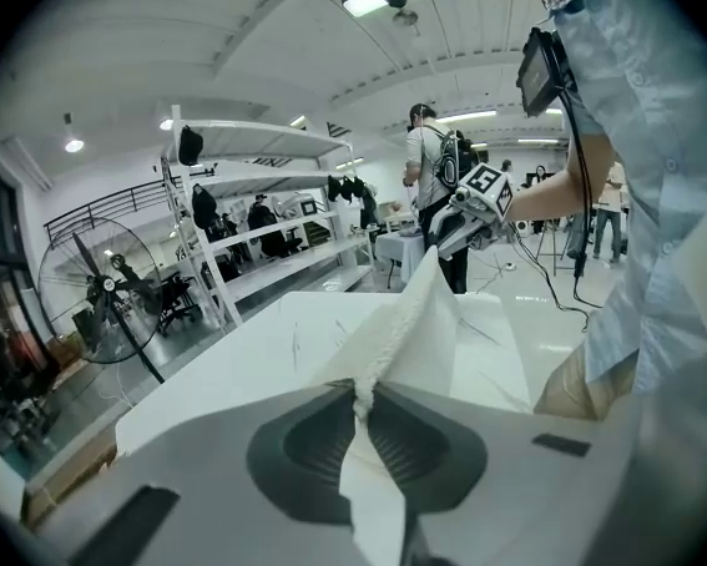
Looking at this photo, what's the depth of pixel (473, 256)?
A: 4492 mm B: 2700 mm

B

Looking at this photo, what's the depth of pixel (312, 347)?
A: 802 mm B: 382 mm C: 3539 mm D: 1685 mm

B

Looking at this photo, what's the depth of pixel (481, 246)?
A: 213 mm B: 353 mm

B

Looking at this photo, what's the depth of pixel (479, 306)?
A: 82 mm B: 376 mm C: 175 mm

B

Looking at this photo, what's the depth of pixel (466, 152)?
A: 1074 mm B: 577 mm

A

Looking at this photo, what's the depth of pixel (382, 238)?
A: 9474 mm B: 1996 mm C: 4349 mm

B

